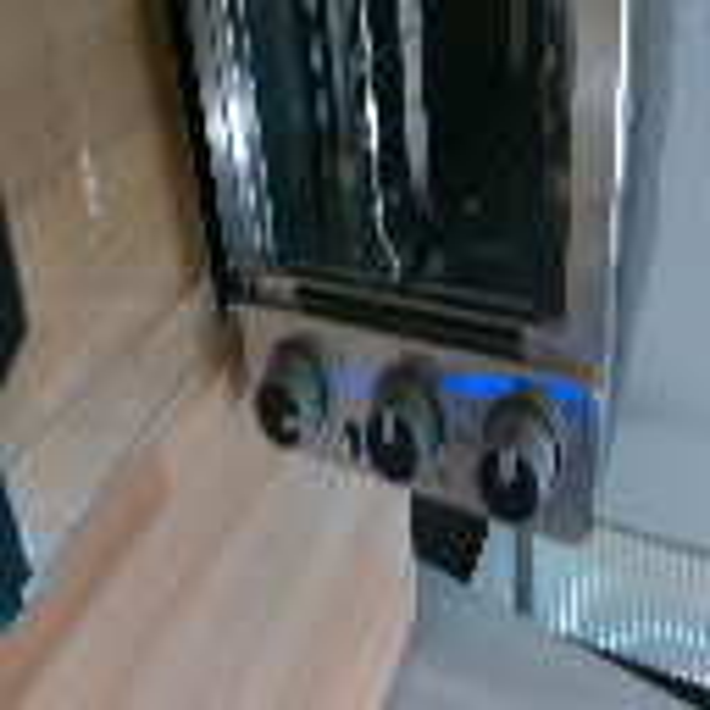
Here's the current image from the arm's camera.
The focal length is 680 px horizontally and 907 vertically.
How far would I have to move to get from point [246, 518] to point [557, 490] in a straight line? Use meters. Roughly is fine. 0.20
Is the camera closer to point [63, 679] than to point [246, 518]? Yes
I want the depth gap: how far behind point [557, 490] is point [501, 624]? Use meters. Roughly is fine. 0.48
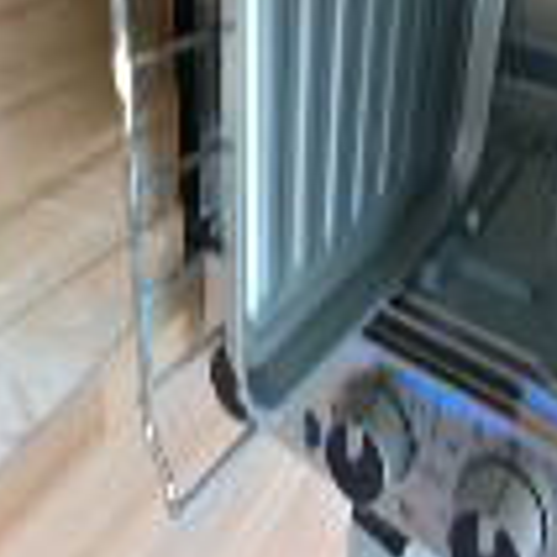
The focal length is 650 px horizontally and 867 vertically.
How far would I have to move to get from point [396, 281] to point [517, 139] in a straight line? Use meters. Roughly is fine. 0.15
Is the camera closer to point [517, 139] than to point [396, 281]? No
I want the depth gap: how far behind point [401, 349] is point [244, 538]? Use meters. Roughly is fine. 0.19
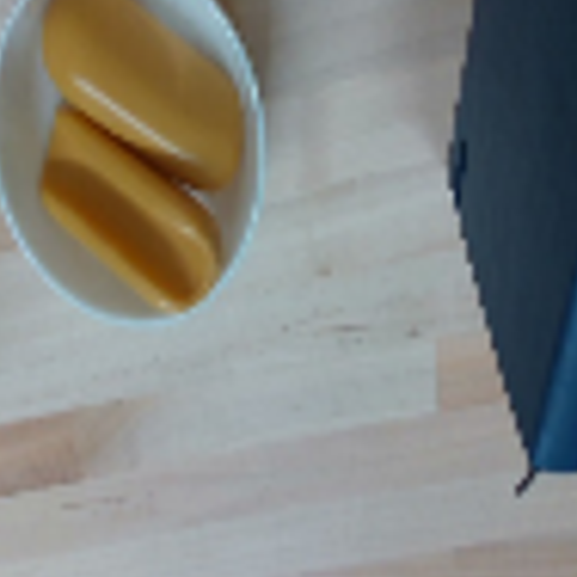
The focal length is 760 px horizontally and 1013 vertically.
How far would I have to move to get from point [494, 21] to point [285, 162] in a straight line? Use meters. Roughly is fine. 0.10
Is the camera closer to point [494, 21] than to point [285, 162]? Yes
